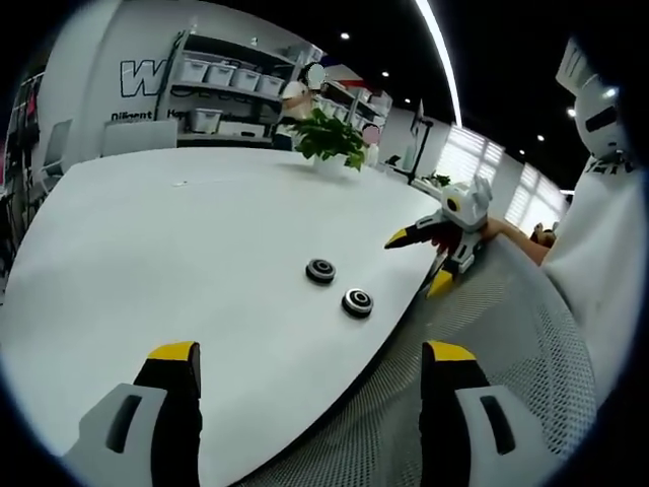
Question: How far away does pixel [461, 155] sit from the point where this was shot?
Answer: 434.9 cm.

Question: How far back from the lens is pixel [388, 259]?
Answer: 43.6 cm.

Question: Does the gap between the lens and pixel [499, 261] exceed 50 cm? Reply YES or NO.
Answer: NO.

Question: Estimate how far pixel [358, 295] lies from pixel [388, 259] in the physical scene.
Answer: 18.7 cm.

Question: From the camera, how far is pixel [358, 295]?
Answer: 28.0 cm.

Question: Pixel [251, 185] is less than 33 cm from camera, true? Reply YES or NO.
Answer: NO.

